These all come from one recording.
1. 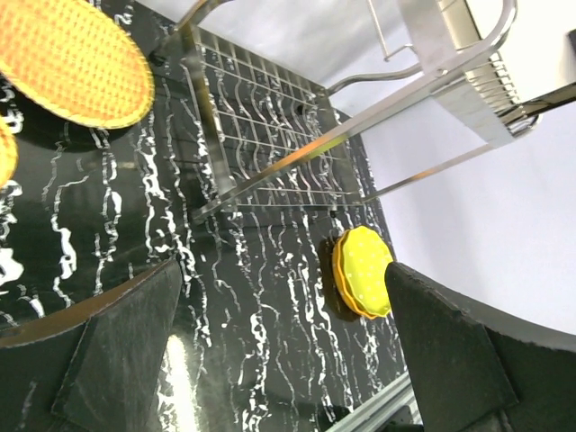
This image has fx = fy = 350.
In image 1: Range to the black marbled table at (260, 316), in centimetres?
52.9 centimeters
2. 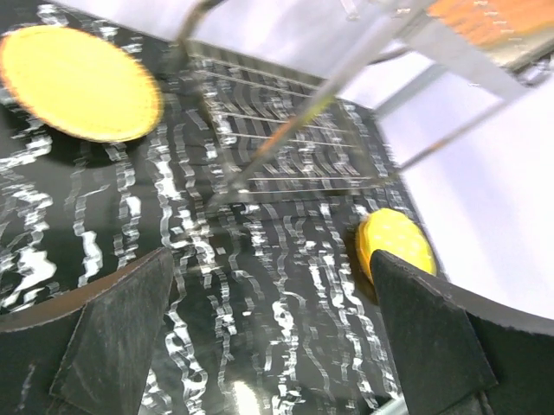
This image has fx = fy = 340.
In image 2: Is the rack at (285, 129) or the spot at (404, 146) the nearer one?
The rack at (285, 129)
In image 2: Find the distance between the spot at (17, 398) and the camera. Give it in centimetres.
6.1 centimeters
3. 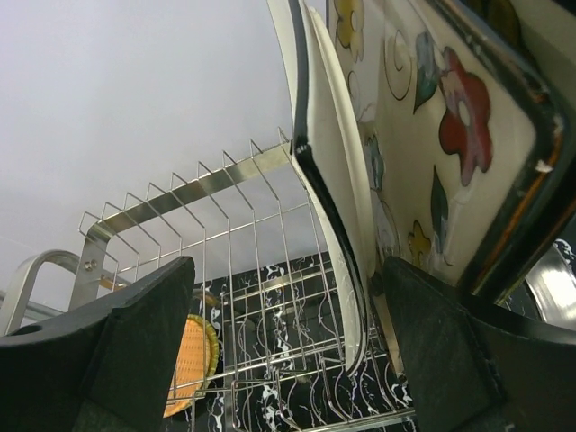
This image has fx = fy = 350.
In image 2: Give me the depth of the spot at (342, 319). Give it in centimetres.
57.5 centimeters
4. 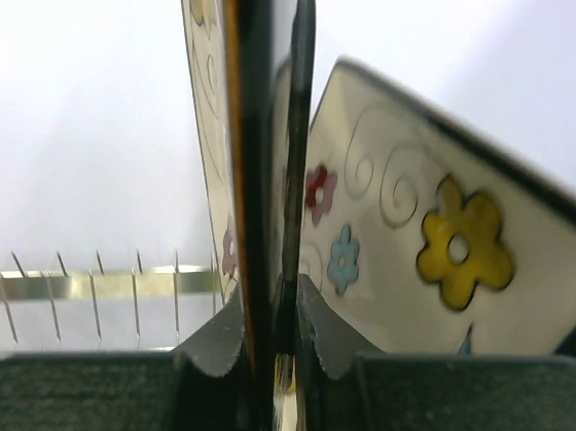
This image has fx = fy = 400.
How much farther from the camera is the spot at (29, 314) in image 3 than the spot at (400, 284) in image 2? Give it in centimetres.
68.8 centimeters
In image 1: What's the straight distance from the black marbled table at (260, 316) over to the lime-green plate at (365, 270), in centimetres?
31.2 centimeters
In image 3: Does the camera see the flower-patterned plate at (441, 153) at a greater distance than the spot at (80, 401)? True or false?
True
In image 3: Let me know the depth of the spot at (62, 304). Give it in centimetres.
83.1 centimeters
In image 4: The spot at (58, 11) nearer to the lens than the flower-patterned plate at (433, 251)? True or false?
False
